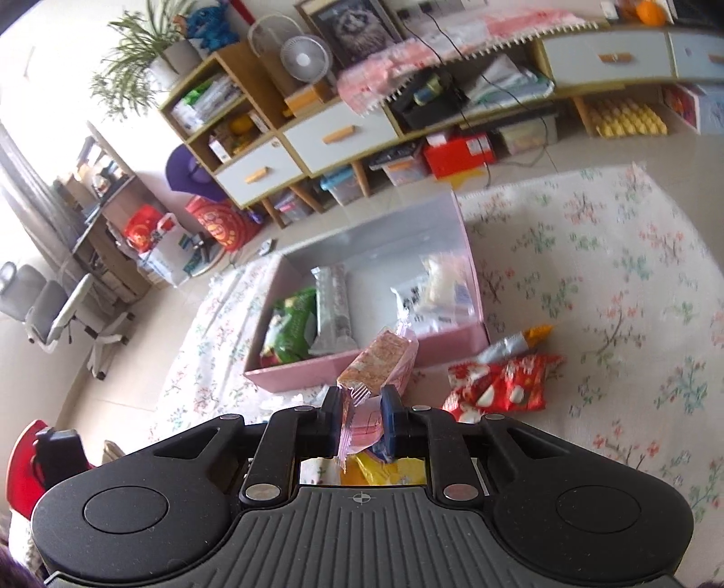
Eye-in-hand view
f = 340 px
Hey, which is nearer the camera, pixel (165, 311) or the box seen at (453, 344)? Reply in plain English. Answer: That's the box seen at (453, 344).
Please tell me the depth of pixel (345, 122) as seen from the camera. Reply in plain English. Answer: Its depth is about 37 inches.
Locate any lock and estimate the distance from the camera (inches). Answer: I don't see any lock in this image.
Of pixel (519, 60) and pixel (114, 161), which one is farther from the camera? Reply in plain English. Answer: Pixel (114, 161) is more distant.
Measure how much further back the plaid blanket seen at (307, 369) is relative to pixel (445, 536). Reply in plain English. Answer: I can't find the plaid blanket in this picture.
